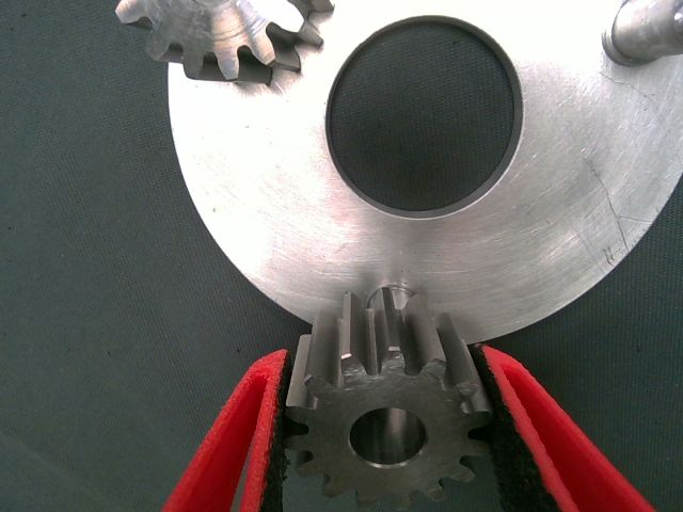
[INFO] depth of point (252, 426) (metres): 0.08
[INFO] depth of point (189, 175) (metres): 0.12
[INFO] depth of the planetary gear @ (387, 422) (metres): 0.09
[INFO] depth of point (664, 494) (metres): 0.15
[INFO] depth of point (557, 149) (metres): 0.11
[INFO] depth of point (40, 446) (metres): 0.17
